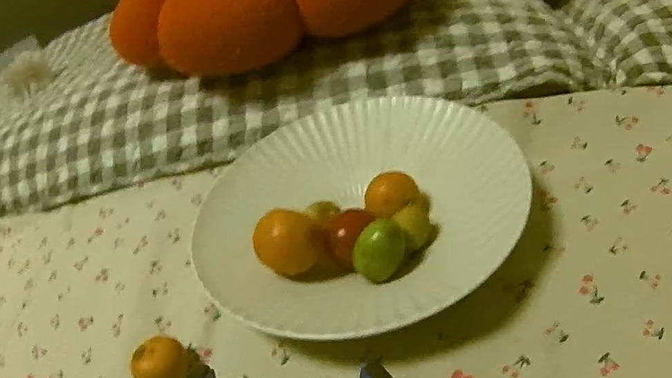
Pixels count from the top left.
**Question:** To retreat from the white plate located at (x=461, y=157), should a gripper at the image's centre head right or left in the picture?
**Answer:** left

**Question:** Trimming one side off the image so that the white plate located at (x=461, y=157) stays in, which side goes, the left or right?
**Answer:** left

